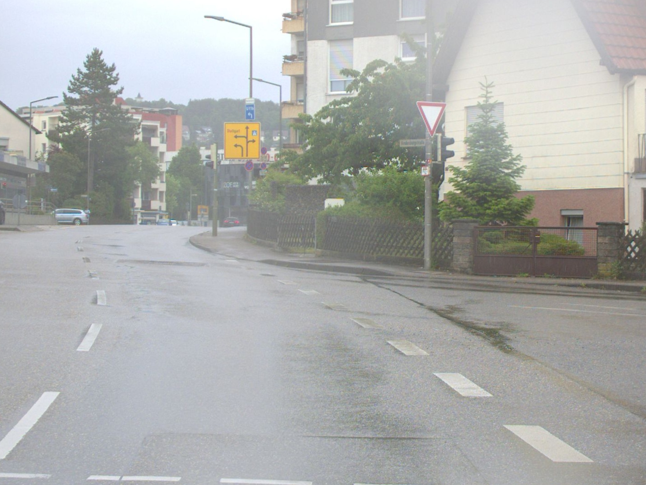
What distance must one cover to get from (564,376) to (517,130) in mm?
20308

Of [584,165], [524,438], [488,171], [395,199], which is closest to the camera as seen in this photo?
[524,438]

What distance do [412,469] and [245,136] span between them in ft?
181

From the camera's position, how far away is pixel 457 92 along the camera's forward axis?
4022 centimetres

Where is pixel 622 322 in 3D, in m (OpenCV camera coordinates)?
(3.70, 0.98, 19.27)

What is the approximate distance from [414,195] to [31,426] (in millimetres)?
27639

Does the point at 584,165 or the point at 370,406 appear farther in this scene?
the point at 584,165

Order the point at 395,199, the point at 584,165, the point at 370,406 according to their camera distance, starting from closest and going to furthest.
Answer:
the point at 370,406 < the point at 584,165 < the point at 395,199

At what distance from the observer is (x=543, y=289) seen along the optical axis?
88.8 ft

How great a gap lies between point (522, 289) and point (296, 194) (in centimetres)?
2884

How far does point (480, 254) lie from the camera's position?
106ft

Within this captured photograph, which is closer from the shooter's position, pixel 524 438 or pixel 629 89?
pixel 524 438

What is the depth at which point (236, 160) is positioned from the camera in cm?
6364

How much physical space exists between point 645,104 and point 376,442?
25117mm

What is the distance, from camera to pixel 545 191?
36.7 metres

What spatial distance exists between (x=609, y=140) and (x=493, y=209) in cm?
349

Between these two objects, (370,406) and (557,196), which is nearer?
(370,406)

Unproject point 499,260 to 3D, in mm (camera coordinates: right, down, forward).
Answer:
(3616, 367, 31971)

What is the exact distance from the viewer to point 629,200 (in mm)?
33874

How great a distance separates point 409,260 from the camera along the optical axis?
34025mm

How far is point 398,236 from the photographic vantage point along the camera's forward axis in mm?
34526

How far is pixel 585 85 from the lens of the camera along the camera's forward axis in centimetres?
3530

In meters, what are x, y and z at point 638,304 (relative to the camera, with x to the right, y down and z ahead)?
(4.65, 0.91, 23.05)
